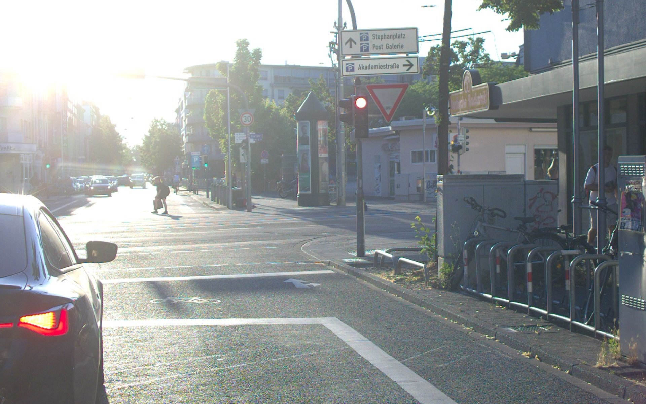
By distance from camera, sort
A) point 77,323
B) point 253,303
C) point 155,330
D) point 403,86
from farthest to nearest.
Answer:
point 403,86, point 253,303, point 155,330, point 77,323

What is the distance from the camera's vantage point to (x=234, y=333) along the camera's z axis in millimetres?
11501

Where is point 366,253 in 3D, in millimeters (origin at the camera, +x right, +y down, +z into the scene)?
(902, 1103, 22974)

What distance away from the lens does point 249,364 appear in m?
9.51

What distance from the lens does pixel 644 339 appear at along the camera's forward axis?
900 centimetres

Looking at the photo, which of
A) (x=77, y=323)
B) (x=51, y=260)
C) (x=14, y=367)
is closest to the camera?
(x=14, y=367)

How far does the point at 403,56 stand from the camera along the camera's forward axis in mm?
22016

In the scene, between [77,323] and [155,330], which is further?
[155,330]

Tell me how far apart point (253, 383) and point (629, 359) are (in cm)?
302

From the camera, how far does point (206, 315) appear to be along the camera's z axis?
13126mm

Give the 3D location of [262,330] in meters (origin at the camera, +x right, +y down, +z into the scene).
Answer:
(-0.60, 1.34, 11.73)

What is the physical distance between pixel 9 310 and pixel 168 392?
3.70 meters

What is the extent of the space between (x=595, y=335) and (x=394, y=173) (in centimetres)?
5680

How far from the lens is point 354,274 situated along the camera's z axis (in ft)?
61.5

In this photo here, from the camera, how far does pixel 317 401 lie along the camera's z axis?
8.01 meters

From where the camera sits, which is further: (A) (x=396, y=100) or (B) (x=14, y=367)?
(A) (x=396, y=100)

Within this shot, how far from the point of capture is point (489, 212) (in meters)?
15.3

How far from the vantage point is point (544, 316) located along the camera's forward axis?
479 inches

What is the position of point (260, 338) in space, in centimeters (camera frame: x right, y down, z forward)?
(-59, 135, 1119)

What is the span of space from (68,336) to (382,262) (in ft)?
50.4

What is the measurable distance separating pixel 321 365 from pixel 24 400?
17.0 ft

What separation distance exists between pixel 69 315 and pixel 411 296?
34.6ft

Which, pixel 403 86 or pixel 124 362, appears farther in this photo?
pixel 403 86
